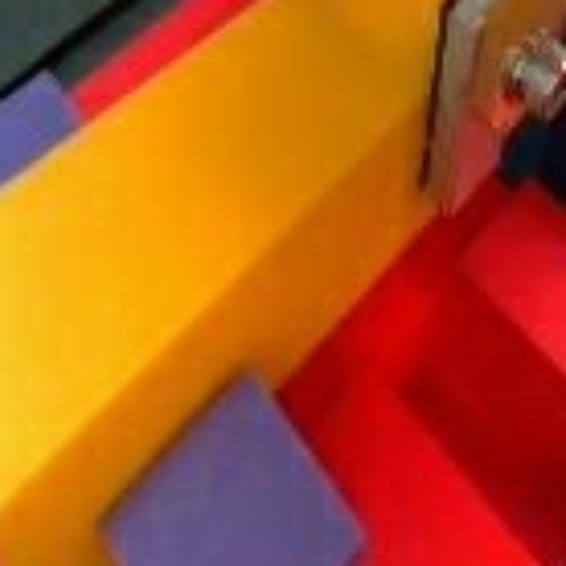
the surface at (367,22) vs the surface at (321,555) farther: surface at (367,22)
camera range to the surface at (63,527) (centimeters): 10.1
estimated depth of the surface at (276,153) (centimeters): 11.1
measured distance the surface at (367,22) to the surface at (379,178) (centimeters): 2.5
the surface at (379,178) camera range (centimeters): 11.8
the surface at (432,55) depth (from camera) (centimeters): 12.0
camera-to-surface at (149,502) distance (centimeters): 10.8
the surface at (321,555) / the surface at (276,153) distance (centimeters): 5.0
